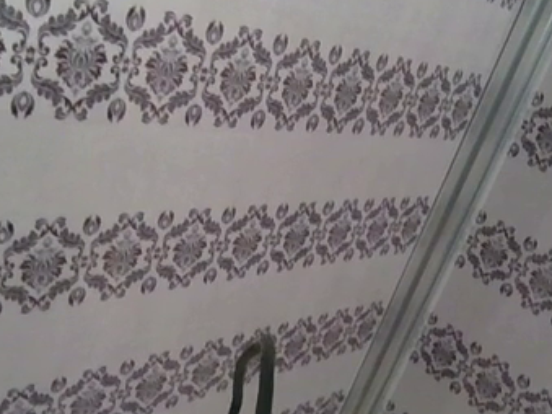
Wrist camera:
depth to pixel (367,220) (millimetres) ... 638
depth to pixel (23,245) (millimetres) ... 386
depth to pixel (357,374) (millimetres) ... 793
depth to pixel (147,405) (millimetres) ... 542
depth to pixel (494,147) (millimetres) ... 670
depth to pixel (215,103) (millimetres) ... 437
